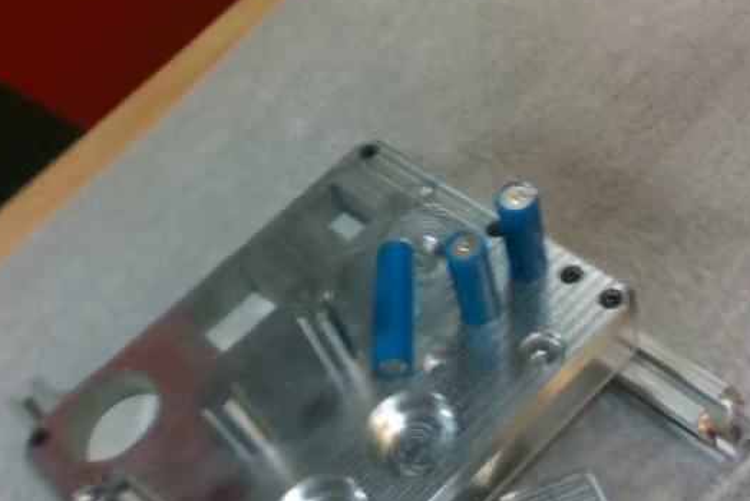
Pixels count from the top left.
Roughly how long would you say the cylinder is (cm)? Just the number.
Answer: 6.7
The fixture at (233, 412) to the cylinder at (392, 307), how far (cm)? Just the number.
Answer: 8.6
Ignore everything else; how wide is the cylinder (cm)? Just the number.
Answer: 1.7
